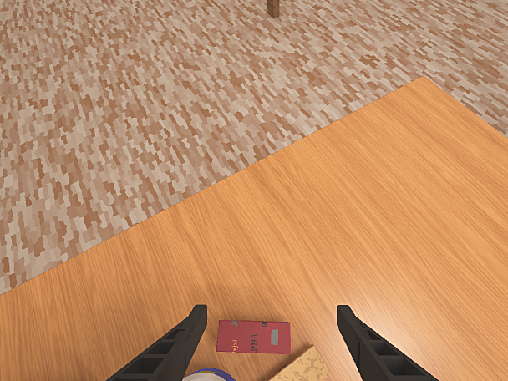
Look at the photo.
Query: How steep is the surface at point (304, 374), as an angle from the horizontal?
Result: 0°
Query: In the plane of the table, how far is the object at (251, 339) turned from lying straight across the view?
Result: 3°
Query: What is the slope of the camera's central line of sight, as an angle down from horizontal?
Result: 62°
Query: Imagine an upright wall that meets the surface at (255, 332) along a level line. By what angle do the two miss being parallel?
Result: 90°
